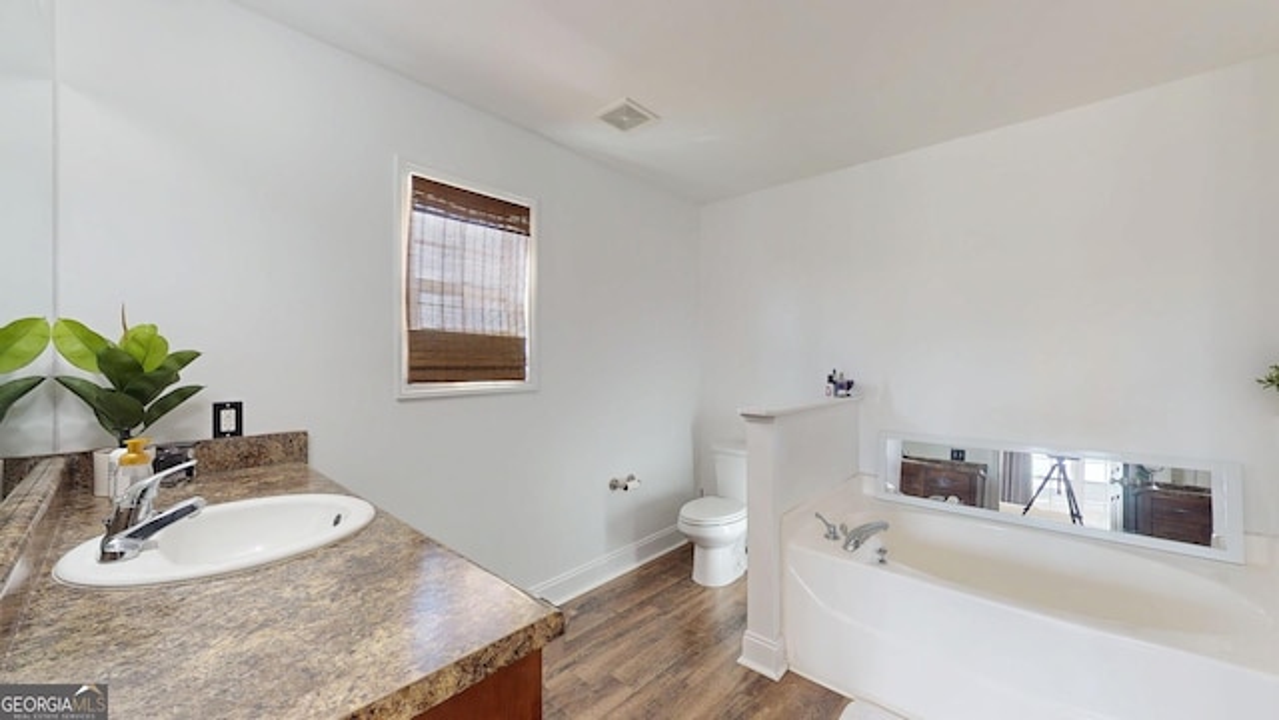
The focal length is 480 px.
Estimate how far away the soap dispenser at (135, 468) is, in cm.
117.6
